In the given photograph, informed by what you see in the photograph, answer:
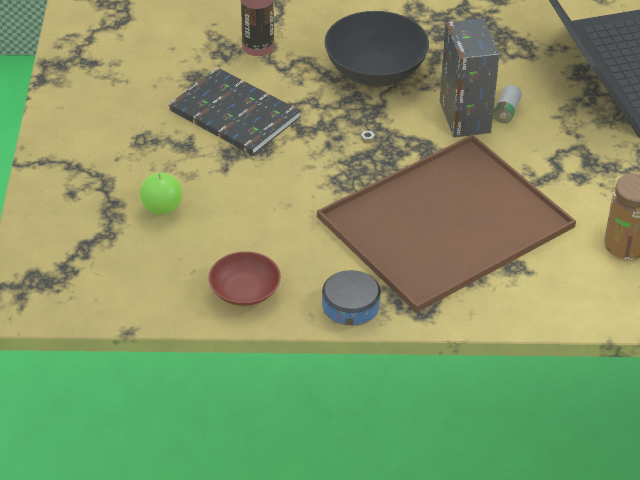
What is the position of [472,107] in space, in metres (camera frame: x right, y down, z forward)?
(0.244, -0.212, 2.601)

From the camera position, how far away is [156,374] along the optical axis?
339.2 centimetres

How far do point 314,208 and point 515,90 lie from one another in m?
0.418

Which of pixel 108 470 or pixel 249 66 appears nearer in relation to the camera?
pixel 249 66

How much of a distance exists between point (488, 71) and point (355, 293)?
0.457 metres

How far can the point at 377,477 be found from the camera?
3.204 metres

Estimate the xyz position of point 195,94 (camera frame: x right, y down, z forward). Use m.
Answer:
(-0.207, -0.241, 2.692)

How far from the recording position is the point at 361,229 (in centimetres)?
248.0

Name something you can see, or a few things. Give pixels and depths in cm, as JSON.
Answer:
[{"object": "box", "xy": [469, 77], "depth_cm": 255.6}, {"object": "battery", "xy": [507, 104], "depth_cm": 265.0}]

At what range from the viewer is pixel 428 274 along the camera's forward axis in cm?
241.3

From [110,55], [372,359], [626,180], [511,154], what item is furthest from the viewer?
[372,359]

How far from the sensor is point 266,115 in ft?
8.711

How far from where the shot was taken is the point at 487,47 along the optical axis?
2545 millimetres

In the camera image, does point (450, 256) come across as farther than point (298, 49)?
No

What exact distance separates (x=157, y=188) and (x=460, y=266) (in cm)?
47.3

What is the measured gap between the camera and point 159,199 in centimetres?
246.4

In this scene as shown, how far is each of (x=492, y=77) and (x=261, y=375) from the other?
1064mm

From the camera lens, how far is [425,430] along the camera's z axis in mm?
3290
